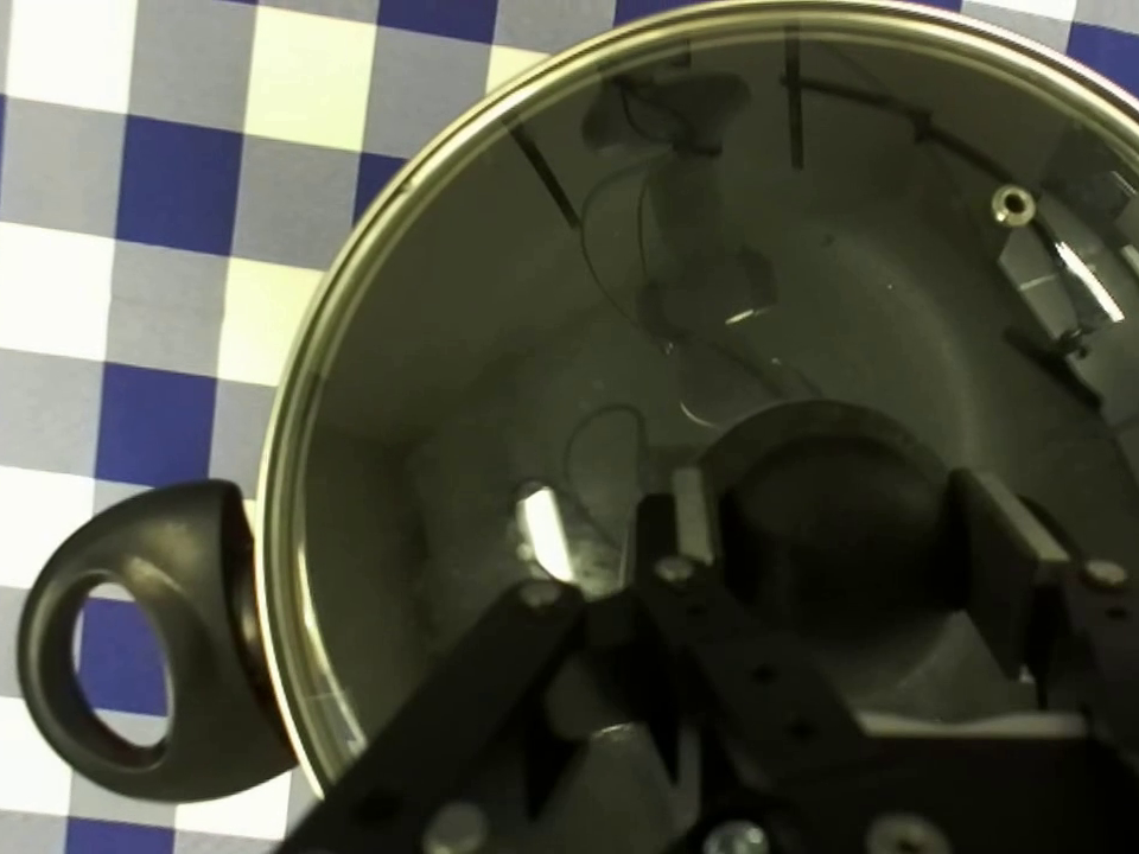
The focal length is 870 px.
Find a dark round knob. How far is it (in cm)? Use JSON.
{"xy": [841, 499], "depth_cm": 15.3}
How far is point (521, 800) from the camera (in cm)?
10.0
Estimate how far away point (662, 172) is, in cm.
21.3
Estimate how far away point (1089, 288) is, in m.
0.20
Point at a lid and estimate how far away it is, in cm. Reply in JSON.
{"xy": [857, 271], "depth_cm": 21.3}
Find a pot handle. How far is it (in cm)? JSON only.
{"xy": [176, 664], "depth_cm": 21.9}
